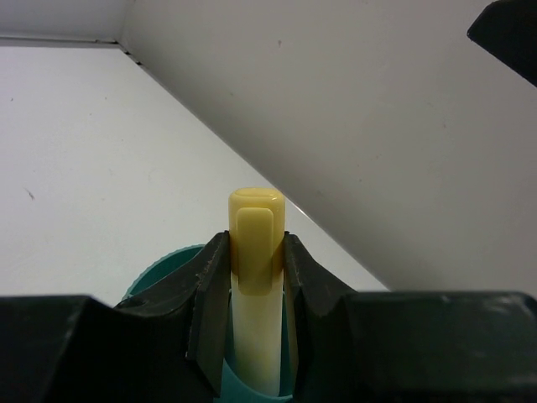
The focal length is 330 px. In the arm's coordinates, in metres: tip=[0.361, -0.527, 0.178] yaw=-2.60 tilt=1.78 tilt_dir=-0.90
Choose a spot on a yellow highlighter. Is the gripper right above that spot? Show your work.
Yellow highlighter: at (256, 207)
Spot straight below the gripper: (256, 242)
Error right in the image ~ -0.011 m
Error up in the image ~ -0.006 m (measured parallel to the ground, though from here the point appears above the landing spot)
Image right, in the arm's axes = (cos(yaw), sin(yaw)) = (cos(-2.60), sin(-2.60)) = (-0.857, -0.516)
Image up, in the arm's axes = (-sin(yaw), cos(yaw)) = (0.516, -0.857)
Move = error right * image right + error up * image up = -0.011 * (-0.857, -0.516) + (-0.006) * (0.516, -0.857) = (0.006, 0.011) m
Target = tip + move = (0.361, -0.527) + (0.006, 0.011) = (0.367, -0.516) m
Distance to move = sqrt(0.006**2 + 0.011**2) = 0.013 m
Lined up (within 0.02 m)? 0.013 < 0.02, so yes
